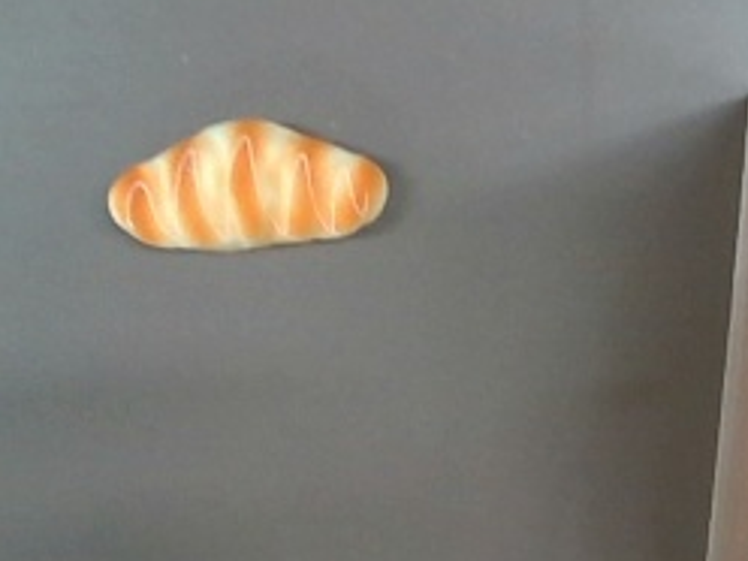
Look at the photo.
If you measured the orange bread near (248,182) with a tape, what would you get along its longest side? 0.132 metres.
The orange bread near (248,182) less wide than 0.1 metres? Yes.
